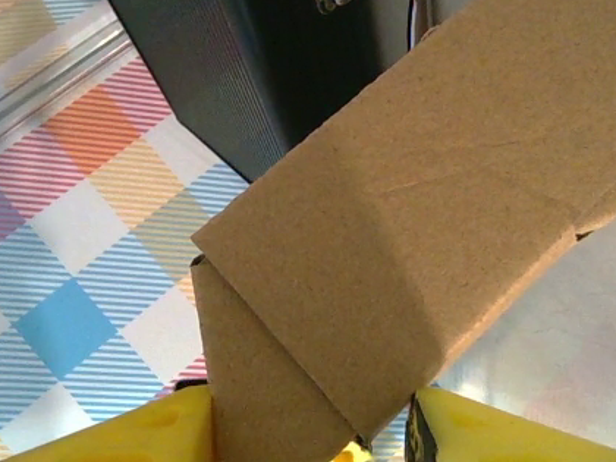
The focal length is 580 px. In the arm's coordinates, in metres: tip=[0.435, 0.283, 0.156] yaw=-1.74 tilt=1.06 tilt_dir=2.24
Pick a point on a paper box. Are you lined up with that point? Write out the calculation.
Paper box: pixel (503, 125)
Going straight down, the gripper lands at: (314, 417)
Error right in the image ≈ -0.015 m (as if seen from straight overhead; perspective puts the point's pixel right of the landing spot)
Error up in the image ≈ 0.011 m
Image right, in the arm's axes = (cos(yaw), sin(yaw)) = (cos(-1.74), sin(-1.74)) = (-0.168, -0.986)
Image up, in the arm's axes = (-sin(yaw), cos(yaw)) = (0.986, -0.168)
Move = error right × image right + error up × image up = -0.015 × (-0.168, -0.986) + 0.011 × (0.986, -0.168) = (0.013, 0.013) m
New position = tip + move = (0.435, 0.283) + (0.013, 0.013) = (0.448, 0.296) m
Distance to move = √(0.013² + 0.013²) = 0.018 m
Lined up (within 0.02 m)? 0.018 < 0.02, so yes
